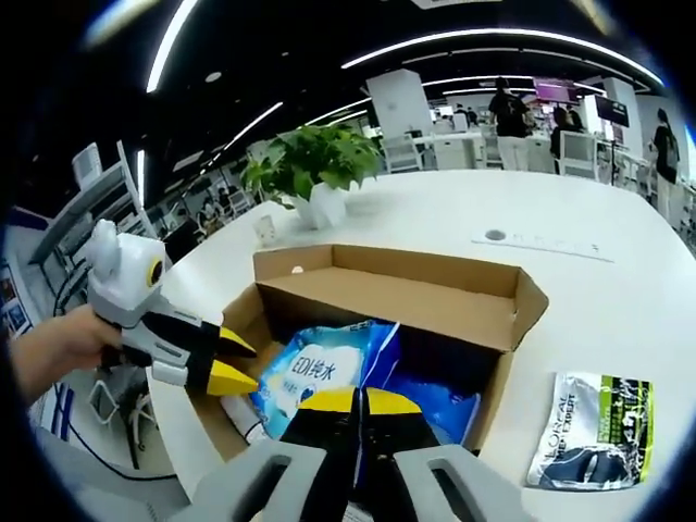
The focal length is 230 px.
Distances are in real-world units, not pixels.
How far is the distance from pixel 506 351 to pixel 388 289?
0.533ft

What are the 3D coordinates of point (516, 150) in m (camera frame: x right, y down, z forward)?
(1.704, -1.397, 1.771)

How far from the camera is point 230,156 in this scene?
15.824 ft

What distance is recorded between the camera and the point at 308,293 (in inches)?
9.15

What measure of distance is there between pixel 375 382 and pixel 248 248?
29.57 inches

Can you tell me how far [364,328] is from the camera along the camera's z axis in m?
0.168

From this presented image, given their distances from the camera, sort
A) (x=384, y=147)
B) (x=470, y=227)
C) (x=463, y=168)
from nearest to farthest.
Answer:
(x=470, y=227) → (x=463, y=168) → (x=384, y=147)

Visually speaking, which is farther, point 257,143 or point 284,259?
point 257,143

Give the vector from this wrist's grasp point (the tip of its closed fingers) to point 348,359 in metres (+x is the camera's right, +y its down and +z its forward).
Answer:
(-0.018, 0.001, 0.027)

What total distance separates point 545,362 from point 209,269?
0.937 m

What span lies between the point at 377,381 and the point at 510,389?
14.2cm

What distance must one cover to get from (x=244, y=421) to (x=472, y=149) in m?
3.484

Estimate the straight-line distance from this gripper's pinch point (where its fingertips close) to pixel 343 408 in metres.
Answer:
0.047

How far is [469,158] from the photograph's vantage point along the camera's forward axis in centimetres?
251.3

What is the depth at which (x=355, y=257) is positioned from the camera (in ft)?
1.195

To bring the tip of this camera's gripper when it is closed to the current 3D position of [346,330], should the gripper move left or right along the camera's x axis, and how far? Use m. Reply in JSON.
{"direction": "left", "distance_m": 0.021}

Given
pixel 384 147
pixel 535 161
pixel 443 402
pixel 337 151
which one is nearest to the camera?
pixel 443 402

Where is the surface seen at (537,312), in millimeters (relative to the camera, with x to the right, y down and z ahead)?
(107, 20, 106)

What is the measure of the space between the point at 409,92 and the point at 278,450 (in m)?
5.883

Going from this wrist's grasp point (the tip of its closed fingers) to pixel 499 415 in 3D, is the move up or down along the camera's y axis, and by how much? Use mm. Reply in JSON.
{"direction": "down", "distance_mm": 65}

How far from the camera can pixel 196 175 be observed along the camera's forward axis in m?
4.497

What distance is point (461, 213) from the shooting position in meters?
0.478

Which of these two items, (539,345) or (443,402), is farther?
(539,345)

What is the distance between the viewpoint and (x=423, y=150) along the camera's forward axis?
111.26 inches

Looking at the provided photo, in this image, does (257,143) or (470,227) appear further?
(257,143)

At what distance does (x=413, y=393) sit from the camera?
0.155 meters

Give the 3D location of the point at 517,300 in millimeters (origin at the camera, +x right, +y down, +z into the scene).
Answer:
(161, 22, 194)
